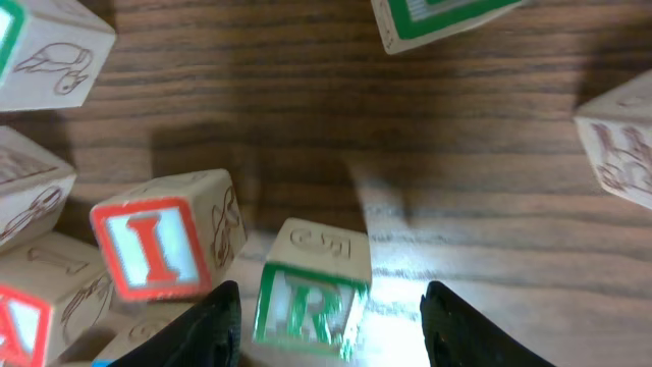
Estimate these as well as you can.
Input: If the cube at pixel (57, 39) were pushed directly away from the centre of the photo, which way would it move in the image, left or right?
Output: left
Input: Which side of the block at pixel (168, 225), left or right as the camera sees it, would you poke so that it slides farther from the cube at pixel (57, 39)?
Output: left
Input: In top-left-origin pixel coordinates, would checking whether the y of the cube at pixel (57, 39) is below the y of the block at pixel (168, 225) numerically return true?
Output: yes
